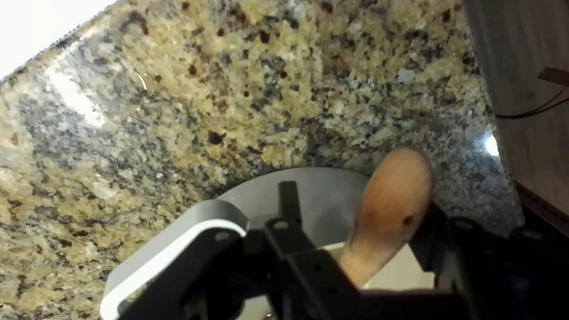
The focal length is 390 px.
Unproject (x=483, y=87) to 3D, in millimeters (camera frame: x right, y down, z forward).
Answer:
(148, -54, 291)

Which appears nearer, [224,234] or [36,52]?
[224,234]

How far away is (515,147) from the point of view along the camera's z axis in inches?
56.69

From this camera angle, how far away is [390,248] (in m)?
0.15

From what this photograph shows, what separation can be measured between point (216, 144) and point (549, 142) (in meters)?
1.58

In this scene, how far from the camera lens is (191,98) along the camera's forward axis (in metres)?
0.25

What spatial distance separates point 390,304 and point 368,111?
202mm

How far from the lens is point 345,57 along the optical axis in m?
0.26

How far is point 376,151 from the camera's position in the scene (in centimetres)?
29.4

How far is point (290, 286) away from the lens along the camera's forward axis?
0.10 m

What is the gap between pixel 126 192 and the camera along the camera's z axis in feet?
0.87

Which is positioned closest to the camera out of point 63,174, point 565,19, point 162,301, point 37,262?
point 162,301

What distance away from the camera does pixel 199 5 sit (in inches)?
8.81

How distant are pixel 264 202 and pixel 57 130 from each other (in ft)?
0.44

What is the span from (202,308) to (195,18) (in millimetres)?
179

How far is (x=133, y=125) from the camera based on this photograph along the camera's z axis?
0.804ft

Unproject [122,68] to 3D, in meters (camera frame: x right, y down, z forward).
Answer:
(-0.096, -0.054, 0.229)

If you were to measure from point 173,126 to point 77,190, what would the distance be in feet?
0.25

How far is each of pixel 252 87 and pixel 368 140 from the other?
3.82 inches

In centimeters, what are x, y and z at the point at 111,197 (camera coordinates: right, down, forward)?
(-11.8, 2.6, 26.3)

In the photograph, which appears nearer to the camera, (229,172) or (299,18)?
(299,18)

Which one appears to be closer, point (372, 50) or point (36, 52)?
point (36, 52)

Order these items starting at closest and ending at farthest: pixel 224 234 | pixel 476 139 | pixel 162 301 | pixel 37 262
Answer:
pixel 162 301
pixel 224 234
pixel 37 262
pixel 476 139
